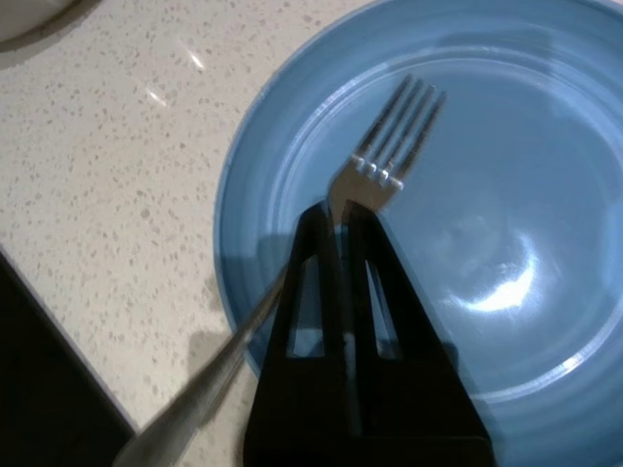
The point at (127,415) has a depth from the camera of 8.5 inches.
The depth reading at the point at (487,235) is 7.5 inches.
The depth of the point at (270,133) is 7.8 inches.
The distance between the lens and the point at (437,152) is 7.7 inches.
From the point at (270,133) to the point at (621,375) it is 6.4 inches.
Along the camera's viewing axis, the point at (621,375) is 6.7 inches out.
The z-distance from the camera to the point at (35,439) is 8.5 inches.
